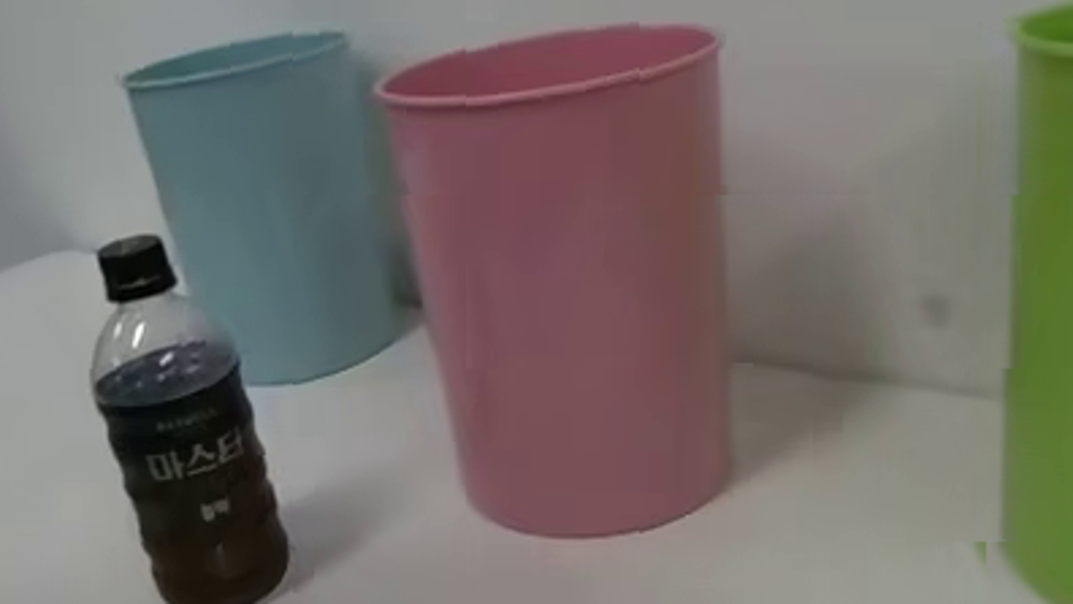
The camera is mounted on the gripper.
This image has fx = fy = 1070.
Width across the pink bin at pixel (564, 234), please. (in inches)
6 in
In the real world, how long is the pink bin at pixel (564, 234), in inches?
10 in
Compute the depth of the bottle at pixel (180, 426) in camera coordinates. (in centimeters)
48 cm
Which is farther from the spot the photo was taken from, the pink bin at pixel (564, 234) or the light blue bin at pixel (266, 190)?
The light blue bin
